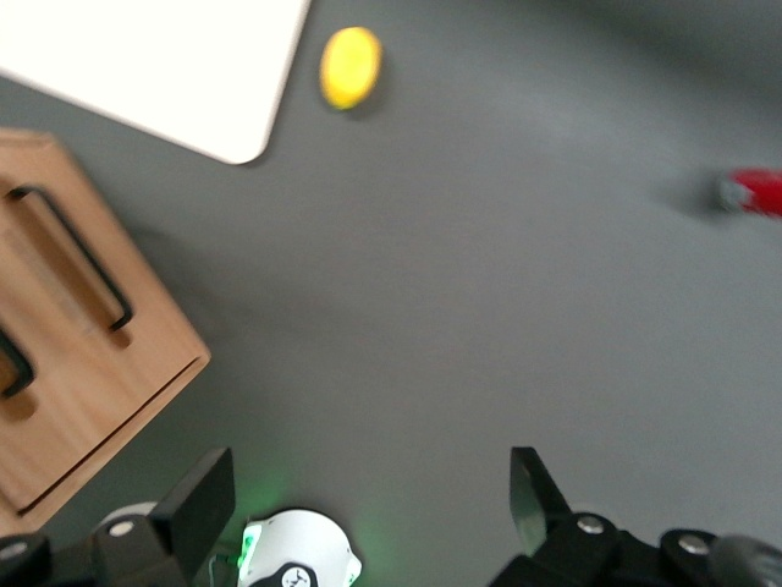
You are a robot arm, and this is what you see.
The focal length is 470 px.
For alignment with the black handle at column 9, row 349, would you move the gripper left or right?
left
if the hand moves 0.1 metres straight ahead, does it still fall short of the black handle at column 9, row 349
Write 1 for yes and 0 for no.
1
